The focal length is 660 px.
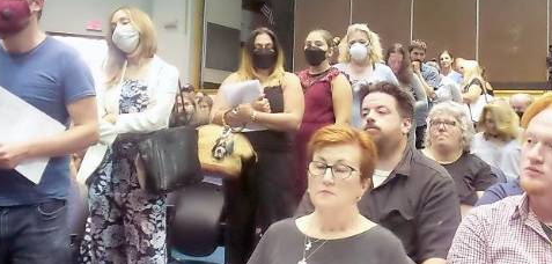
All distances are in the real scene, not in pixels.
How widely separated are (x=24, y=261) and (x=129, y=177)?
0.79m

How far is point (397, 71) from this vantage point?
3984 mm

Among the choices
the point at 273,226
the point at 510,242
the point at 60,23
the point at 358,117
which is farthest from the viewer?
the point at 60,23

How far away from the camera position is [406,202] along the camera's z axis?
2.01m

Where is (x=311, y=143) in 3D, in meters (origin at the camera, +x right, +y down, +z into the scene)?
(0.09, 0.03, 1.72)

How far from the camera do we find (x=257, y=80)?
2.77 m

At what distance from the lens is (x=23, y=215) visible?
1827 millimetres

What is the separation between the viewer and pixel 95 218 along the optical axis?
8.51 ft

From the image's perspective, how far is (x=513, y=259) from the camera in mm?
1393

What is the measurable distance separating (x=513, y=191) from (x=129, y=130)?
4.61 feet

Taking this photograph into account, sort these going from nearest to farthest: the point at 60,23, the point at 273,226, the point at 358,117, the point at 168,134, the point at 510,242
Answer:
the point at 510,242 < the point at 273,226 < the point at 168,134 < the point at 358,117 < the point at 60,23

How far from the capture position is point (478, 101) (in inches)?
230

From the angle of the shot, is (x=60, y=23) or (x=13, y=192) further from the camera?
(x=60, y=23)

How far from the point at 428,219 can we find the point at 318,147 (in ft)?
1.67

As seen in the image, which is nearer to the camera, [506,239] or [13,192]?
[506,239]

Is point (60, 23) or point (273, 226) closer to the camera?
point (273, 226)

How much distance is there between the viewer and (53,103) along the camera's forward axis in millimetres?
1889

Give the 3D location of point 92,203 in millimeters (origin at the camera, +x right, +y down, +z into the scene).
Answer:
(-700, 274, 2605)

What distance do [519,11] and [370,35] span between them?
6.35m

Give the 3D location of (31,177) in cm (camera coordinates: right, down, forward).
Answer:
(-64, 12, 181)

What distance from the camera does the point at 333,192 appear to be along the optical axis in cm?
162

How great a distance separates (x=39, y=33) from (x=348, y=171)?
96cm

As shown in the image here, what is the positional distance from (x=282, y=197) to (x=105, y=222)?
69 centimetres
